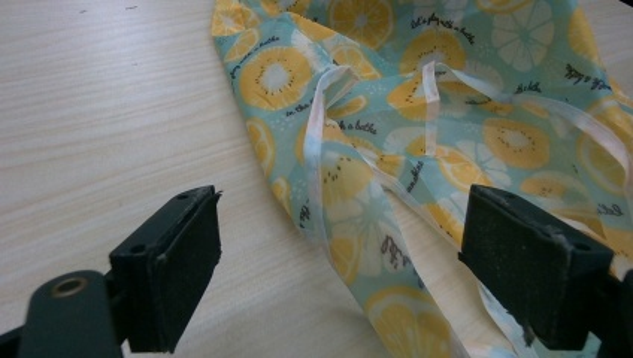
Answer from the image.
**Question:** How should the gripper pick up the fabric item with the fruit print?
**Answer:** Pinch a raised fold and lift gently

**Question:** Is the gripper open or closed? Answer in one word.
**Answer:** Open

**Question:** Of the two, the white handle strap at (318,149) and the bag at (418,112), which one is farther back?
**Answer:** The bag

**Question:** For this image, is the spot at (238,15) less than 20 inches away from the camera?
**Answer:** Yes

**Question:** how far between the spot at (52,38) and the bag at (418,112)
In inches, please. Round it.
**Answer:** About 10 inches

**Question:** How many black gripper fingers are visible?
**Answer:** Two

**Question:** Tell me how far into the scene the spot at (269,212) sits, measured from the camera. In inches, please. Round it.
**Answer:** About 6 inches

